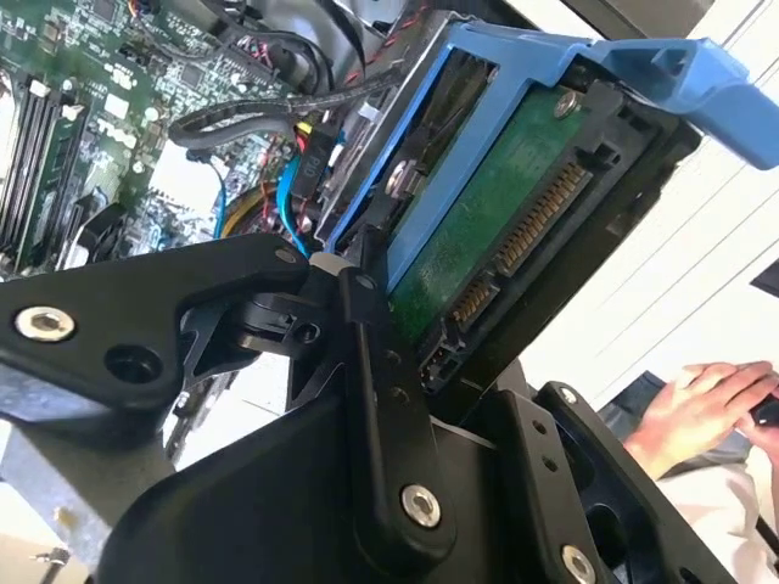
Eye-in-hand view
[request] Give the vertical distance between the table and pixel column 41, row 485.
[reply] About 300 millimeters.
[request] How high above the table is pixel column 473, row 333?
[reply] About 258 millimeters.
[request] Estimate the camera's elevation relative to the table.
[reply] About 340 millimeters.
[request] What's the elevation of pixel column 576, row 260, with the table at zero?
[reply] About 260 millimeters.
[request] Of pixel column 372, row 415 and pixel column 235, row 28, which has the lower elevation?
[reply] Pixel column 235, row 28.
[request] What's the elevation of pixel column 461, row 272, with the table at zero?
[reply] About 249 millimeters.
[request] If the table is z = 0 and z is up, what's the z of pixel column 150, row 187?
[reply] About 0 millimeters.
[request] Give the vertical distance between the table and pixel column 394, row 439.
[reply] About 292 millimeters.
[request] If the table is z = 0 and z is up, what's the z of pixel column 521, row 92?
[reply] About 226 millimeters.
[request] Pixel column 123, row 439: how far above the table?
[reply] About 295 millimeters.
